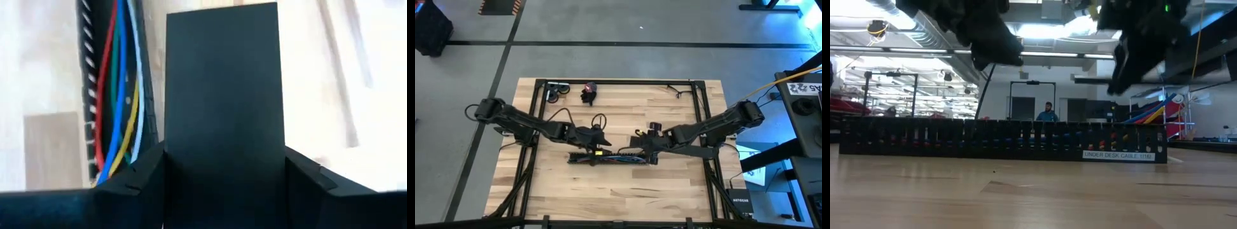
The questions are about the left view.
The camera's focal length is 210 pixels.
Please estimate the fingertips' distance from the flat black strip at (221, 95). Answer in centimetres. Approx. 3.8 cm.
